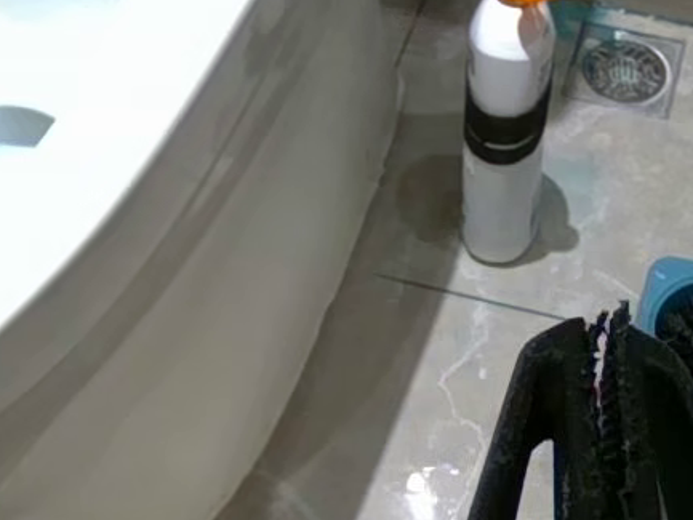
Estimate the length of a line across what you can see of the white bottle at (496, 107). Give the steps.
True span ≈ 5.7 cm
Edges: (465, 104), (547, 113)
Apparent span = √((547 − 465)² + (113 − 104)²) = 82 px
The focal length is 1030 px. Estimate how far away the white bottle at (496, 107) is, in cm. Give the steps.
Depth = focal length × true span ÷ apparent span = 1030 × 5.7 ÷ 82 = 71.6 cm
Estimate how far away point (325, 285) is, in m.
0.81
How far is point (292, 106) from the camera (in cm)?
65.4
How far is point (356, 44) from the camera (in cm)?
79.4
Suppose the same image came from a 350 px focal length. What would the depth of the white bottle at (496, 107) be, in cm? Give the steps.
Depth = focal length × true span ÷ apparent span = 350 × 5.7 ÷ 82 = 24.3 cm
